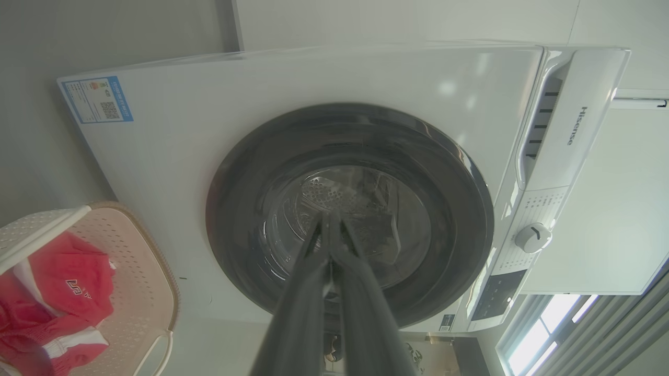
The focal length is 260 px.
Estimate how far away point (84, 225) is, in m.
0.390
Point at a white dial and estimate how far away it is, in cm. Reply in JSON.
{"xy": [531, 237], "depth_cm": 44.0}
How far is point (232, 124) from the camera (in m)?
0.376
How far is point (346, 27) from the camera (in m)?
0.863
